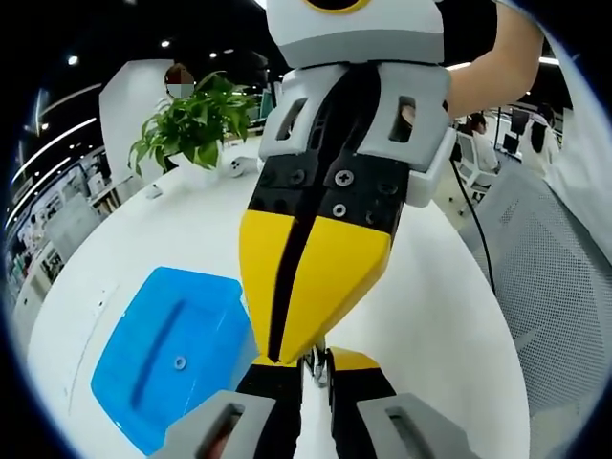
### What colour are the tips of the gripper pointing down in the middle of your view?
The gripper's tips are yellow, with a black strip between them.

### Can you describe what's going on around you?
I'm looking over a white table in what seems to be a busy open office, with people and chairs in the background. Two grippers meet near the middle of my view, and someone's arm is reaching in behind the upper one. There's a shallow tray with a small ring-shaped piece in it on the left, and some greenery further back.

### i need the depth for the surface at (178, 390)
In cm, please. No need to be exact.
About 12 cm.

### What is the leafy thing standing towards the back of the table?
It's a potted plant in a white pot.

### At what distance from the camera does the green plant at (191, 123) appear in cm? No need to be exact.
About 35 cm.

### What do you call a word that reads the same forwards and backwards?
A palindrome.

